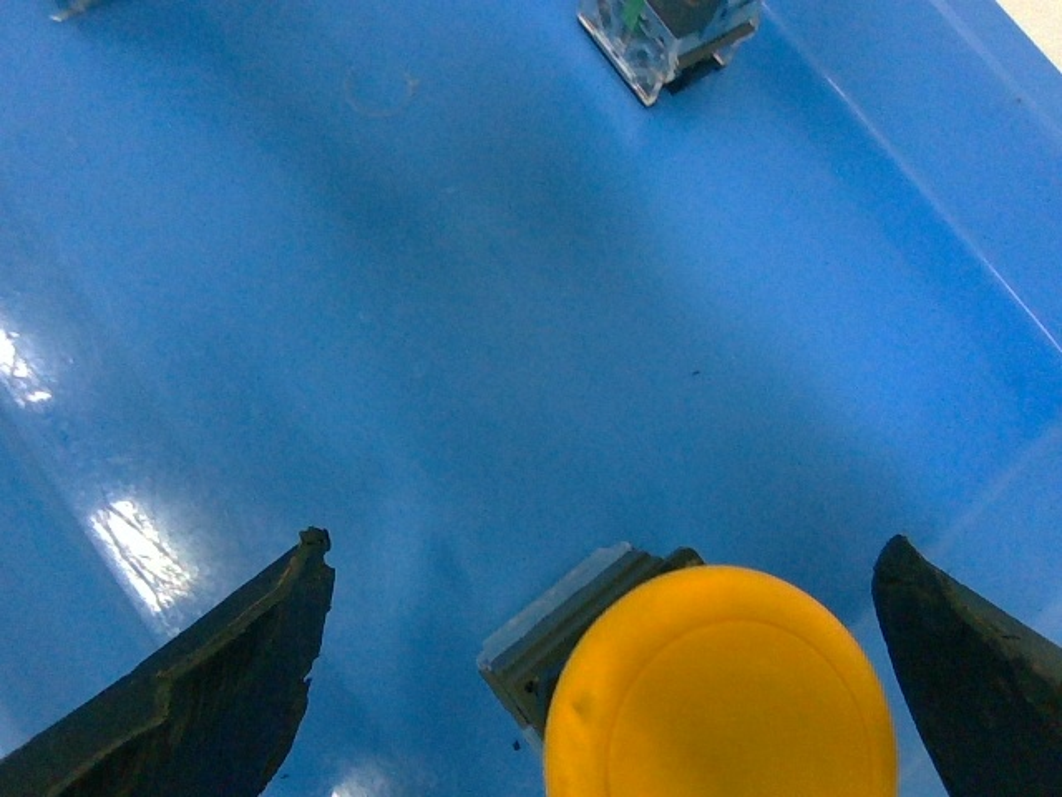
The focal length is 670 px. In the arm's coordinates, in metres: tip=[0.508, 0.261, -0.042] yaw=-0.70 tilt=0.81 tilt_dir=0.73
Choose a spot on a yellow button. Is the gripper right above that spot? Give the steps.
Yellow button: pixel (717, 681)
Going straight down, the gripper lands at: (602, 560)
Error right in the picture ≈ 0.005 m
Error up in the picture ≈ -0.014 m
Picture right, in the arm's axes = (cos(yaw), sin(yaw)) = (cos(-0.70), sin(-0.70)) = (0.765, -0.644)
Picture up, in the arm's axes = (-sin(yaw), cos(yaw)) = (0.644, 0.765)
Move = error right * picture right + error up * picture up = 0.005 * (0.765, -0.644) + (-0.014) * (0.644, 0.765) = (-0.005, -0.014) m
Goal = tip + move = (0.508, 0.261) + (-0.005, -0.014) = (0.503, 0.247) m
Distance to move = sqrt((-0.005)^2 + (-0.014)^2) = 0.015 m
Lined up (within 0.02 m)? 0.015 < 0.02, so yes
